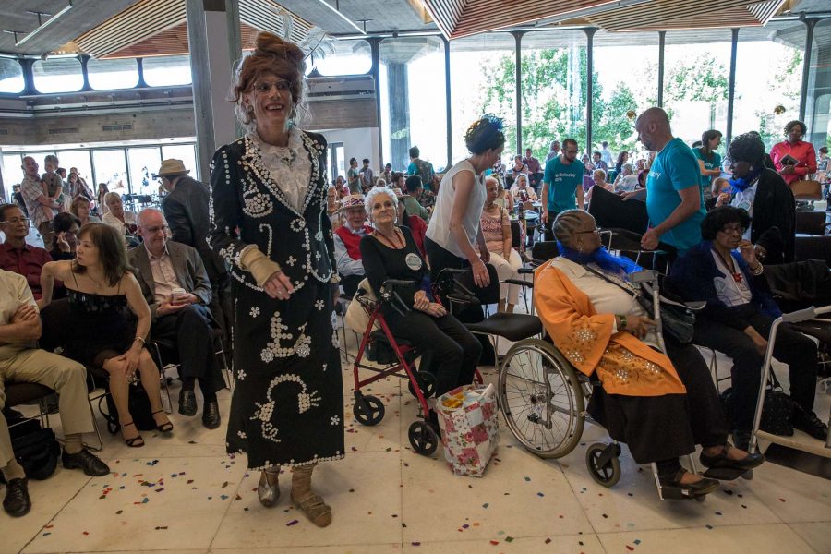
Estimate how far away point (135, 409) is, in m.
3.146
